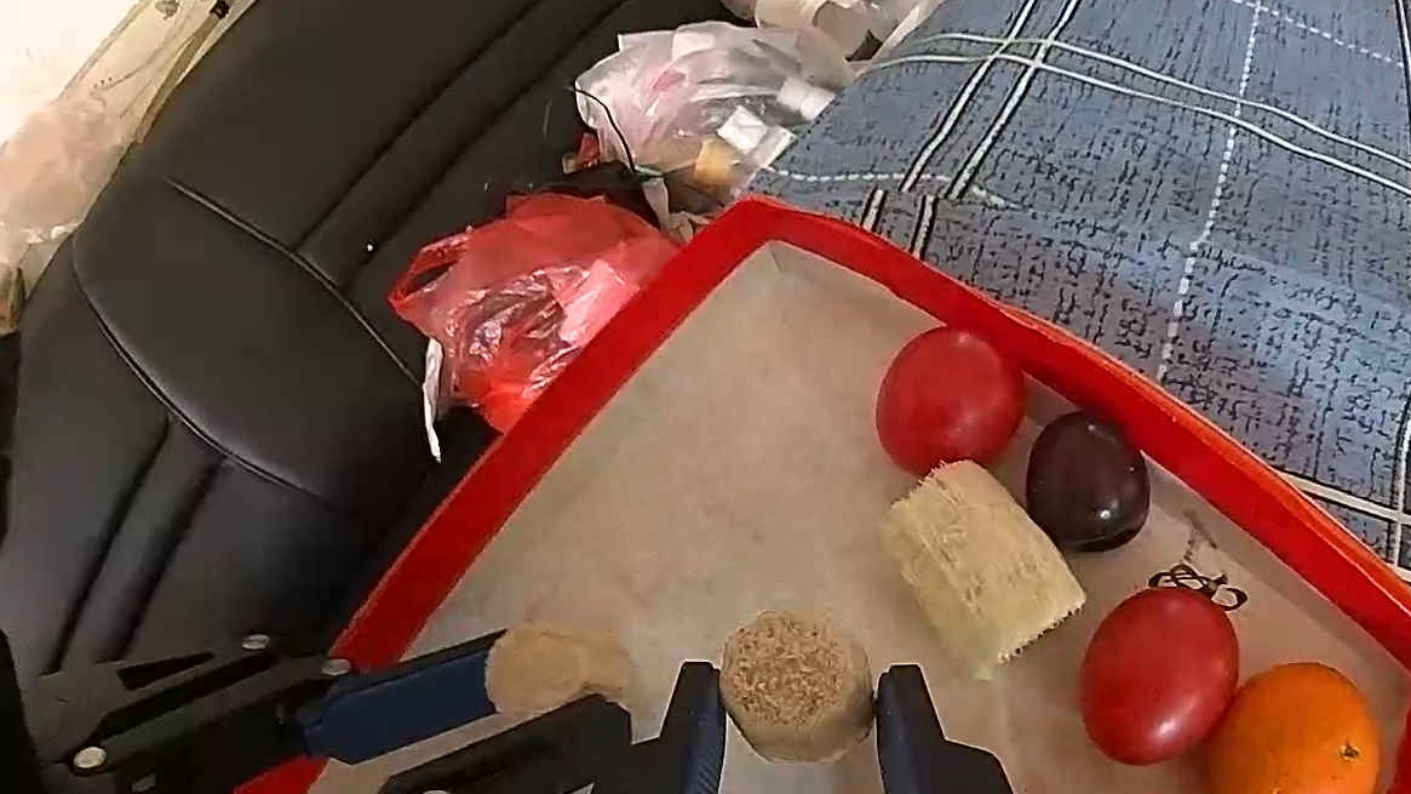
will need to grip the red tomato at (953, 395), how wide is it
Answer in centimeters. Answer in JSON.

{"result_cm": 3.0}

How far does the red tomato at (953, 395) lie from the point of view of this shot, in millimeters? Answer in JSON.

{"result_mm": 141}

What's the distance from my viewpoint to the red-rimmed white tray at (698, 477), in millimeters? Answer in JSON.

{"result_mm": 175}

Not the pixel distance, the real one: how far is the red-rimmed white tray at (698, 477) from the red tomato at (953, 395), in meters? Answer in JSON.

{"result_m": 0.065}

